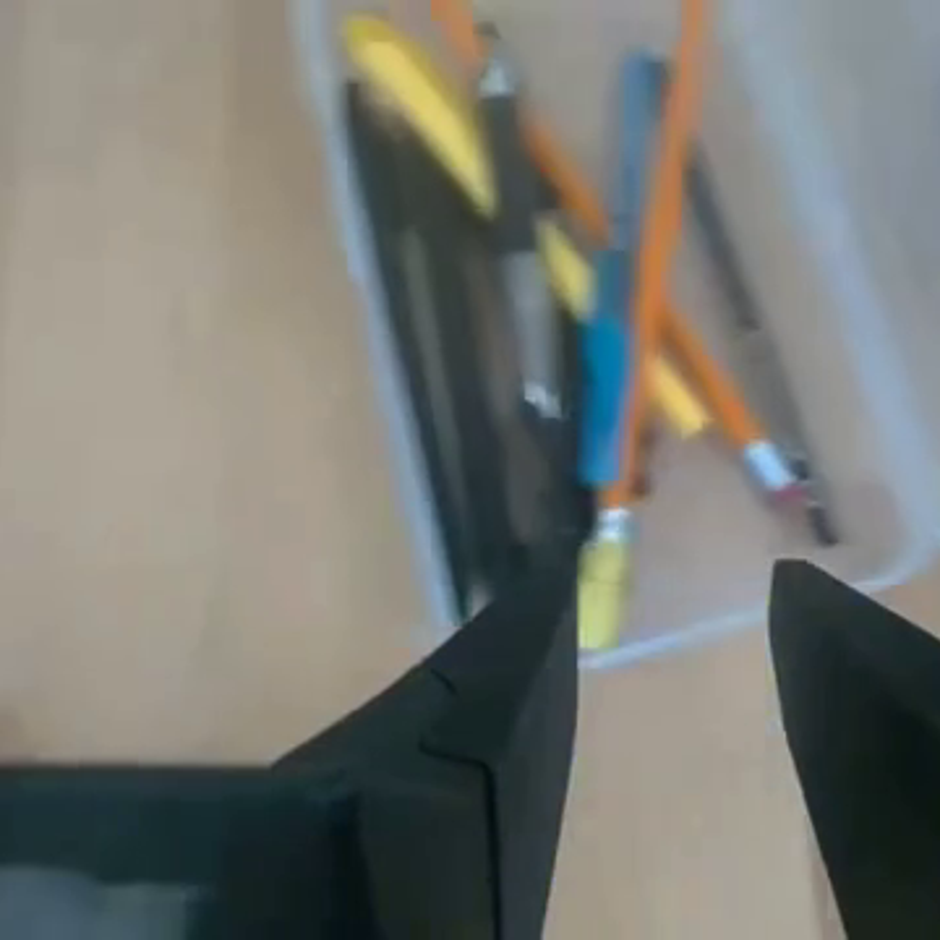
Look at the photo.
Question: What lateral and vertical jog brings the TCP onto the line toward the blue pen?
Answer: 0.9cm to the left / 1.3cm up.

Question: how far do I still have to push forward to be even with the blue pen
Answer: Around 11.6cm.

